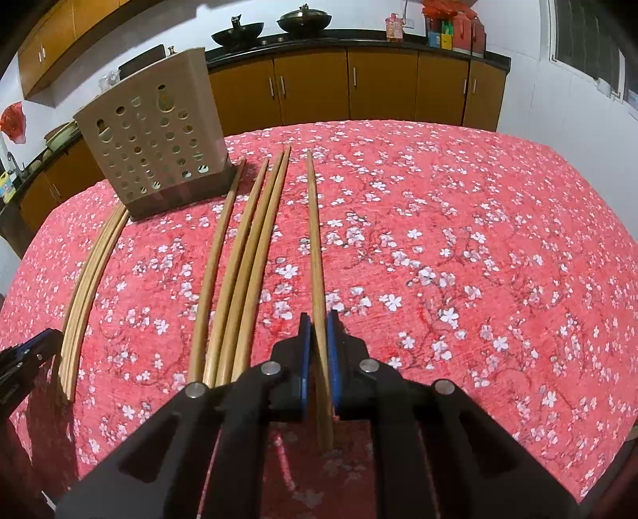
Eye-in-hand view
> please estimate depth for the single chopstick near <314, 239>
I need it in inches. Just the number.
6.6
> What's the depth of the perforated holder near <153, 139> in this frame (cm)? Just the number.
15.8
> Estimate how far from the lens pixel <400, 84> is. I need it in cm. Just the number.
106.1
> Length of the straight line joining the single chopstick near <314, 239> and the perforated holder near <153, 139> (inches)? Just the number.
6.6
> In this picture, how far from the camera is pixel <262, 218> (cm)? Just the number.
18.5
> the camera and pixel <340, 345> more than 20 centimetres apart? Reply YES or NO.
NO
